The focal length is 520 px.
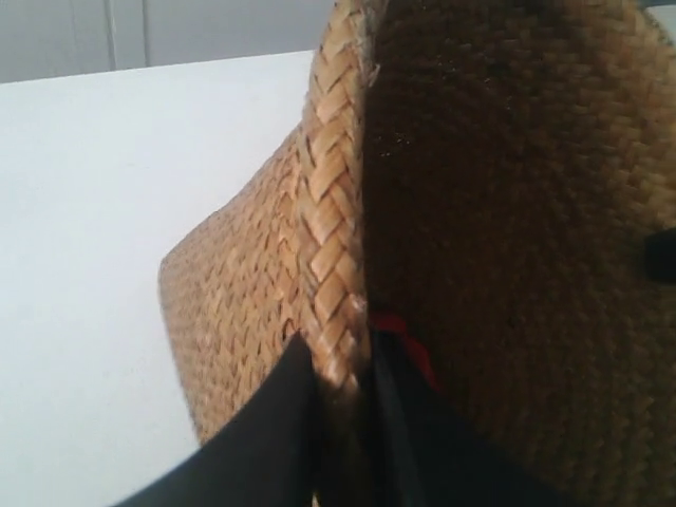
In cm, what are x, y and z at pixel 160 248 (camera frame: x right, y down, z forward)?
(-15.6, 1.7, 46.4)

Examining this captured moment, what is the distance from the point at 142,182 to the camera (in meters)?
0.508

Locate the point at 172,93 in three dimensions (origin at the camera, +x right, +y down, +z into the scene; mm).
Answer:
(-188, -157, 602)

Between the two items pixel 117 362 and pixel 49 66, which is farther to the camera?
pixel 49 66

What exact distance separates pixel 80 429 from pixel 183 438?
0.222 feet

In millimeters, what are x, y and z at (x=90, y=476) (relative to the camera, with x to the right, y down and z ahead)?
(-158, 159, 338)

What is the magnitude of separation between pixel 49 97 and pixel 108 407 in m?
0.351

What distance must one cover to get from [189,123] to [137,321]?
9.88 inches

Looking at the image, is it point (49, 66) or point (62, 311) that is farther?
point (49, 66)

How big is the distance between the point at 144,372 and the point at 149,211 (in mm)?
160

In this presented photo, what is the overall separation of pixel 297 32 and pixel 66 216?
33.23 inches

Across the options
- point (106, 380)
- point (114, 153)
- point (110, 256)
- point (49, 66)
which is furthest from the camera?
point (49, 66)

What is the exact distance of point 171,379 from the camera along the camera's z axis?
1.281 ft

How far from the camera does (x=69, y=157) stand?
50.6cm

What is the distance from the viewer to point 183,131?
0.567 metres

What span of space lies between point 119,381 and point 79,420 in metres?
0.035

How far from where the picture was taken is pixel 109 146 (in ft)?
1.734

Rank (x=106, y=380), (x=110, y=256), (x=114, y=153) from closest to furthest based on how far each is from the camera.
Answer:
(x=106, y=380), (x=110, y=256), (x=114, y=153)

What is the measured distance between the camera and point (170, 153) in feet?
1.776

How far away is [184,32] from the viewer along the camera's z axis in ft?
3.397

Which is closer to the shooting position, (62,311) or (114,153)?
(62,311)

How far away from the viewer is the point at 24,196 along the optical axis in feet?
1.531

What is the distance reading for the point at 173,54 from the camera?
3.488 ft
